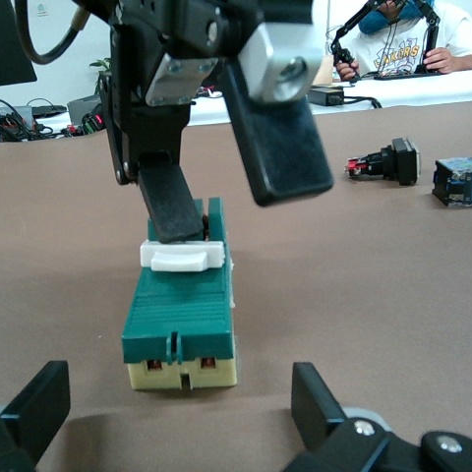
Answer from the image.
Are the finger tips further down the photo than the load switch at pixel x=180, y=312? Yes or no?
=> Yes
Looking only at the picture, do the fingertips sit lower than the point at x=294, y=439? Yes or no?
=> No
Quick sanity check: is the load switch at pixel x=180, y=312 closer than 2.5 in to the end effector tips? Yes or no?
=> Yes
